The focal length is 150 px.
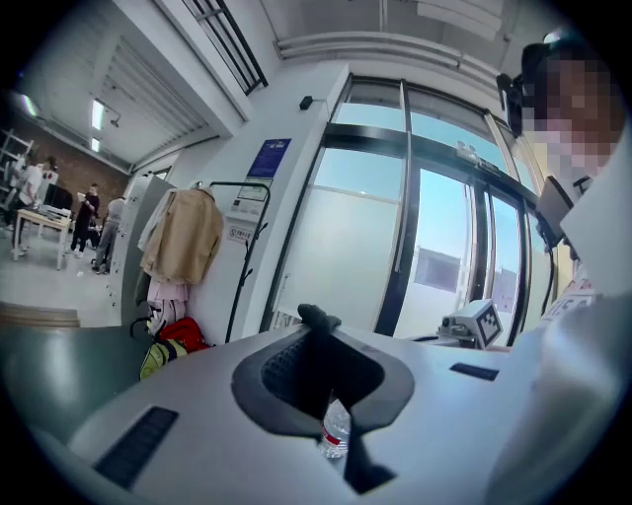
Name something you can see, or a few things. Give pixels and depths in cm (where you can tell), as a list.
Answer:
- beige coat [183,237]: 87.6 cm
- coat rack [247,259]: 82.6 cm
- yellow-green bag [163,357]
- red bag [183,333]

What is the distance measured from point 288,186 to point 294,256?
61.4 cm

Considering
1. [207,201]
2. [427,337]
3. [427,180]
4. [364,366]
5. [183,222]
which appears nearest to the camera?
[364,366]

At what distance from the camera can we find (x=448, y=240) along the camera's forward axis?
1.08 meters

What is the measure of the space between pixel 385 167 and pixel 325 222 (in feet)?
2.92

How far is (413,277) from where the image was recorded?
1093 mm

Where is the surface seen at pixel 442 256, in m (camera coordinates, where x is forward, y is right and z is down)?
(1.068, 1.095, 0.037)

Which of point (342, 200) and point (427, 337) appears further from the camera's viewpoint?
point (342, 200)

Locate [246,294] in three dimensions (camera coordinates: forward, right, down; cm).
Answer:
(102.0, -51.5, 30.8)

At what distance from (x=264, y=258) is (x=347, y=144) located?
1.51 meters

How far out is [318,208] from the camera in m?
1.40

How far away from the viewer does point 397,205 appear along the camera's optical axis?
1.26 metres

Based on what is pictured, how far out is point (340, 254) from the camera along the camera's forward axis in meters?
1.29

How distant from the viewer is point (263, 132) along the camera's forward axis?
1.30 meters

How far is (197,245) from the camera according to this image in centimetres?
99.6

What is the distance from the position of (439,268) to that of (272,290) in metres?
1.47

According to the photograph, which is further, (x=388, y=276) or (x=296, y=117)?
(x=296, y=117)

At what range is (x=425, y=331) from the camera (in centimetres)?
100.3
